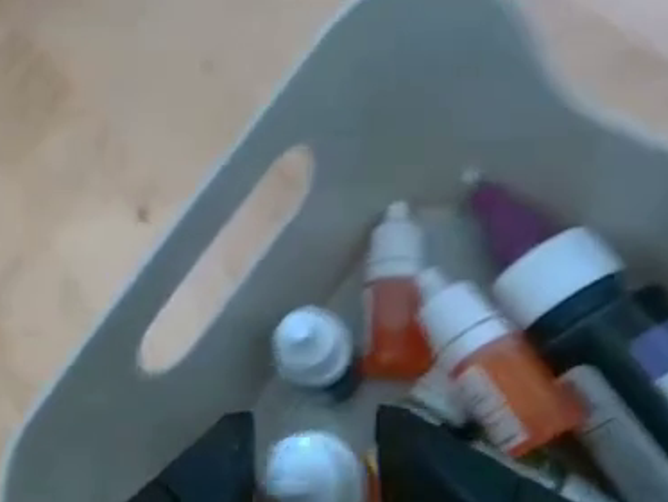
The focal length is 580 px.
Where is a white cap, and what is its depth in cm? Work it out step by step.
Pixel: (572, 260)
Opposite edges: (538, 244), (569, 297)
Size in the image = √((569 − 538)² + (297 − 244)²) = 61 px
Physical size ≈ 1.4 cm
Distance from the camera = focal length × physical size / size in the image = 580 × 1.4 / 61 = 13.3 cm
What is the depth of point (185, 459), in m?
0.08
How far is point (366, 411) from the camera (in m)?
0.16
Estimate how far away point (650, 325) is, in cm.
11.9
